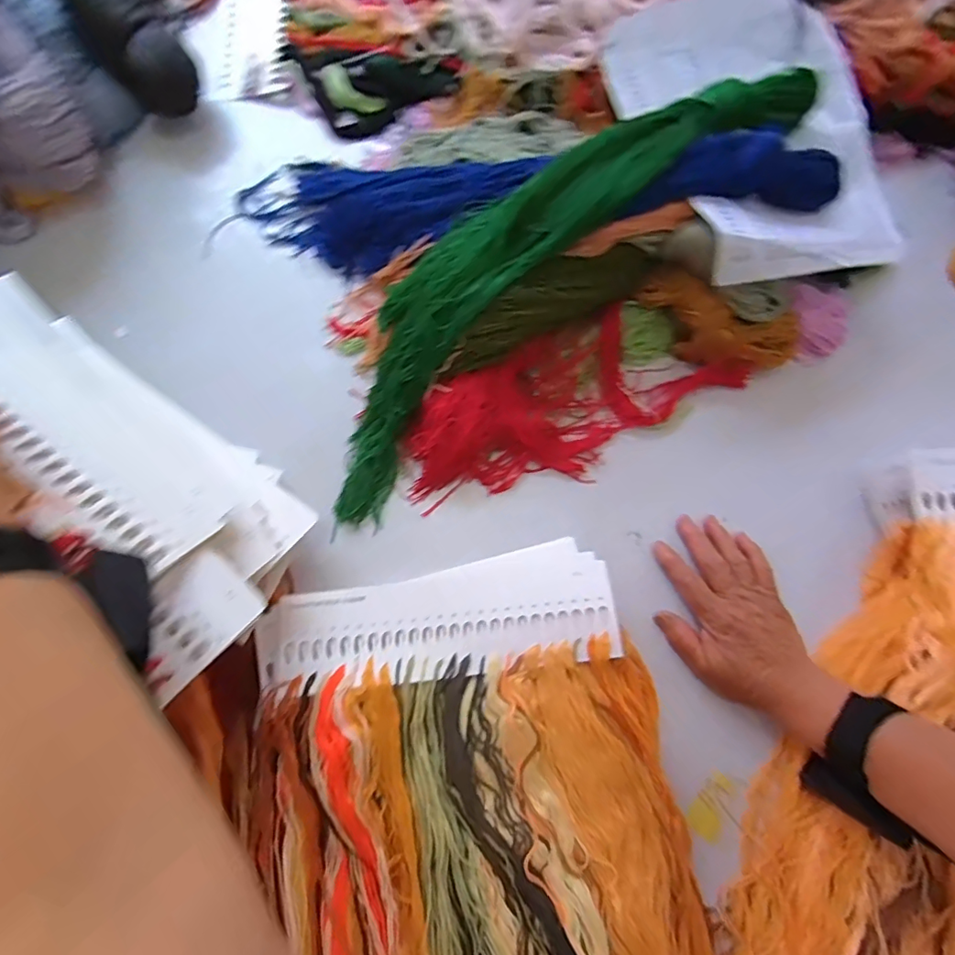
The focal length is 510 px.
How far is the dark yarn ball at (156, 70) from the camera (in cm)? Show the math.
Endpoints: (161, 21), (161, 117)
True size ≈ 9.7 cm
Size in the image = 117 - 21 = 96 px
Depth = focal length × true size / size in the image = 510 × 9.7 / 96 = 51.5 cm
